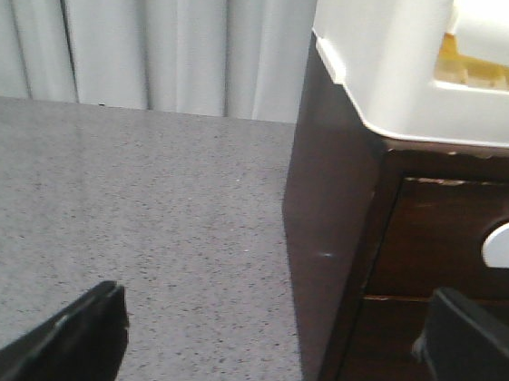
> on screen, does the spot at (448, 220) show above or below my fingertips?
Above.
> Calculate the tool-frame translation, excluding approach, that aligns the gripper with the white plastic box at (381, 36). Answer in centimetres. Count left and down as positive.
(-5.1, -6.4)
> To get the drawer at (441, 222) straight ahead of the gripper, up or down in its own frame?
down
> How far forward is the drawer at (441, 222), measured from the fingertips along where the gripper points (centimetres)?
11.4
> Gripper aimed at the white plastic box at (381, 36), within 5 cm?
No.
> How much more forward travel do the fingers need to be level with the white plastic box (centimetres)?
13.0
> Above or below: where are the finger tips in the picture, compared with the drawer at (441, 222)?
Below.
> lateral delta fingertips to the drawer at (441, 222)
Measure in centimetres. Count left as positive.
-8.6
